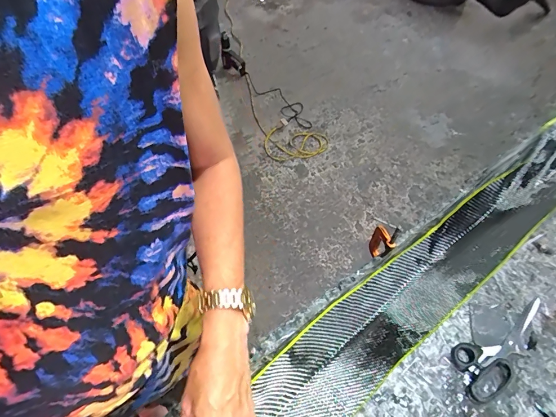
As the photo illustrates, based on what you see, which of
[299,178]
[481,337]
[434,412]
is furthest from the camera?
[299,178]

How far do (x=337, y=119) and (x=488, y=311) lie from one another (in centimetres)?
181.9

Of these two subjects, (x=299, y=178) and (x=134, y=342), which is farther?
(x=299, y=178)

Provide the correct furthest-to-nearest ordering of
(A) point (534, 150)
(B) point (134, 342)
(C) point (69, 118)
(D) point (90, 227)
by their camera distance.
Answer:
1. (A) point (534, 150)
2. (B) point (134, 342)
3. (D) point (90, 227)
4. (C) point (69, 118)

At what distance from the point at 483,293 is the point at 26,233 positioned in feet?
2.281

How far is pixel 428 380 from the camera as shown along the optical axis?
0.551m

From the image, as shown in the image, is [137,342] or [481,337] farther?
[481,337]

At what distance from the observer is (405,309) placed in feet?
1.857

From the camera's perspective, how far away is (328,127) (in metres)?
2.227

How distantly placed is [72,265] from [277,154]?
1796 mm

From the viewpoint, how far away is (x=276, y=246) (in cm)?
163.5

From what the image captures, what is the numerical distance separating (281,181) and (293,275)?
572 mm

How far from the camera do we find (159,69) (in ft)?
0.814

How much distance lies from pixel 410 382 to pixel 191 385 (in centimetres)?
36.6

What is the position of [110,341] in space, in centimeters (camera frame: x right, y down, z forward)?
(-15.9, 12.6, 32.7)

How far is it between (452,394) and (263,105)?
2053 millimetres

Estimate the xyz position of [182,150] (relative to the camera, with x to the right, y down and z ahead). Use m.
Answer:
(-0.085, -0.052, 0.307)

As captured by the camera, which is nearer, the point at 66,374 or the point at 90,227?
the point at 90,227

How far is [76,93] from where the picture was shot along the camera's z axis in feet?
0.677

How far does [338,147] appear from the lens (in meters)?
2.102

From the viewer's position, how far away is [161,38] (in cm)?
23.5

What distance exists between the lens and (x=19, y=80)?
18.1 centimetres

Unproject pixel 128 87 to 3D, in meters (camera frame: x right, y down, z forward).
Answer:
(-0.102, -0.083, 0.236)
